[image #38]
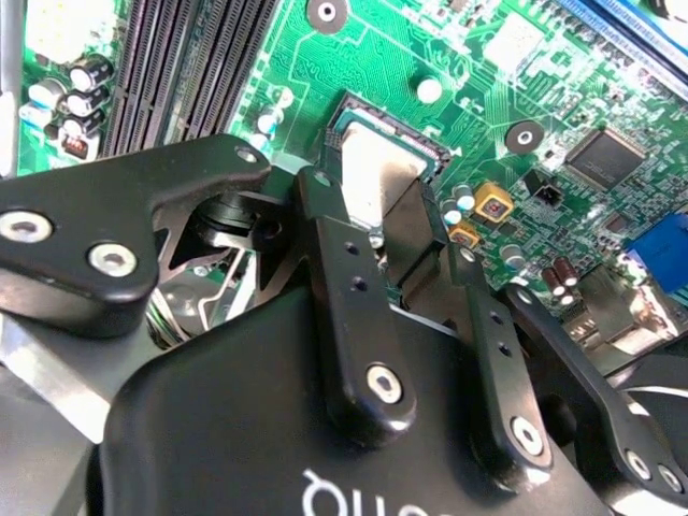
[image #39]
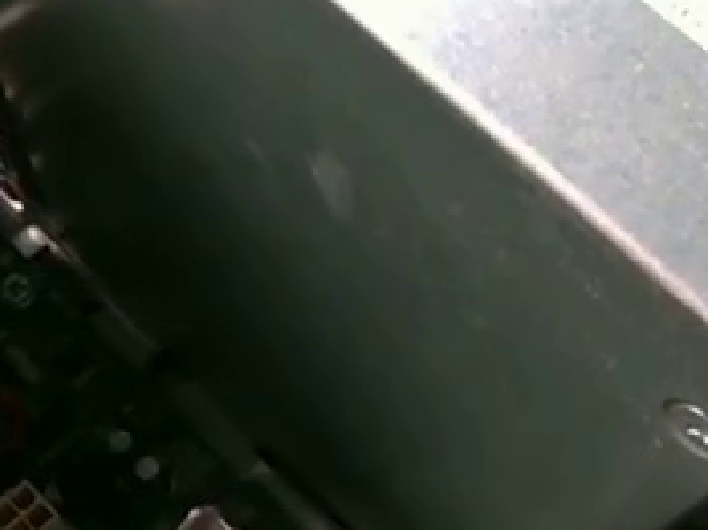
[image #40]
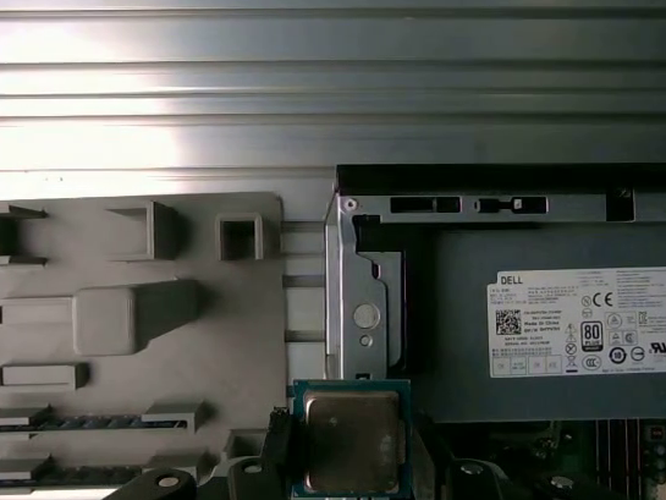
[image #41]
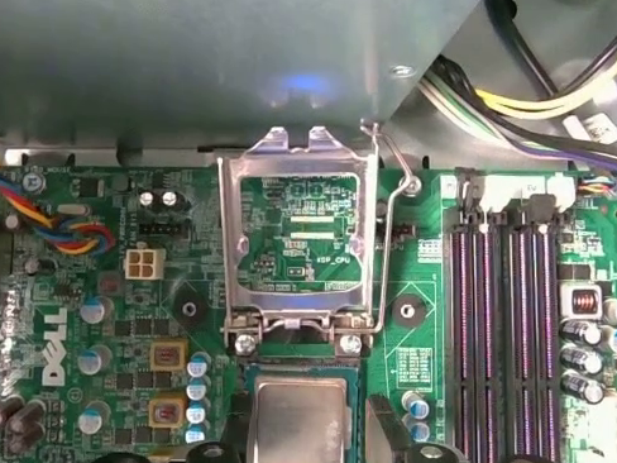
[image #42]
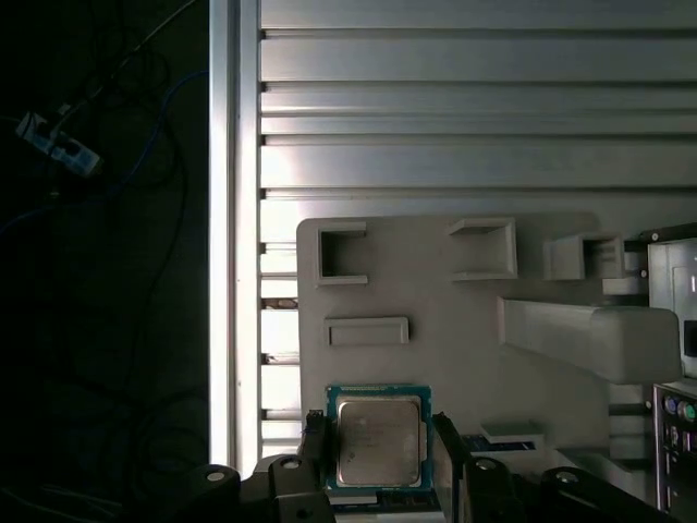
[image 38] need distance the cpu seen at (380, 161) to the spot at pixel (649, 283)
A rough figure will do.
12 centimeters.
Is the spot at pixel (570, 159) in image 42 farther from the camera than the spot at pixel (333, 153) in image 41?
Yep.
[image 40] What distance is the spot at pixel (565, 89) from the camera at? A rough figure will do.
36 centimeters.
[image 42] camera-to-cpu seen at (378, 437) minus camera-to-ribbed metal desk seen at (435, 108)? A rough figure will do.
-17 centimeters.
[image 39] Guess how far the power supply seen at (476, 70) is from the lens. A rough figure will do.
8 centimeters.
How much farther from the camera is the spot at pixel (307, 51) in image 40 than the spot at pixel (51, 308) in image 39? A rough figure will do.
13 centimeters.
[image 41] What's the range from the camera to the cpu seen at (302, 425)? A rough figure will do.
16 centimeters.
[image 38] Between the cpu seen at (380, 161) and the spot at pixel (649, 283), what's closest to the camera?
The cpu seen at (380, 161).
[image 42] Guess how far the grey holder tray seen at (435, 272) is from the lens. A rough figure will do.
30 centimeters.
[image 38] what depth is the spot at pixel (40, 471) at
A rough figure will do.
20 centimeters.
